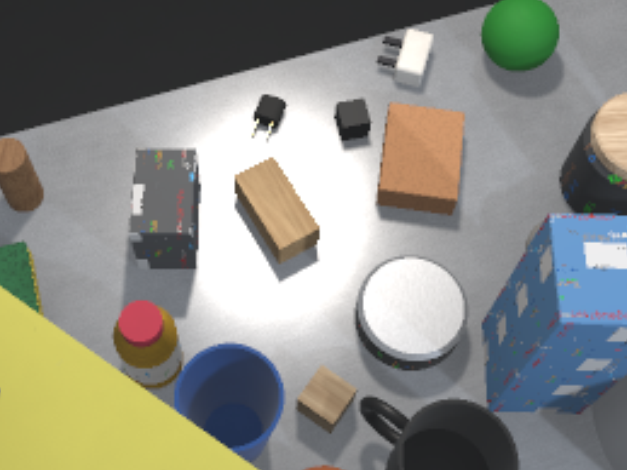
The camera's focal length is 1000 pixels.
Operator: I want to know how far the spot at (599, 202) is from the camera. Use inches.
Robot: 31.8
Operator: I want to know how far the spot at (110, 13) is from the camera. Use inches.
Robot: 73.0
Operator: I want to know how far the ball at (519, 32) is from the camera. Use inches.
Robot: 33.3
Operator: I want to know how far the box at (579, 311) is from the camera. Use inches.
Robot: 23.2
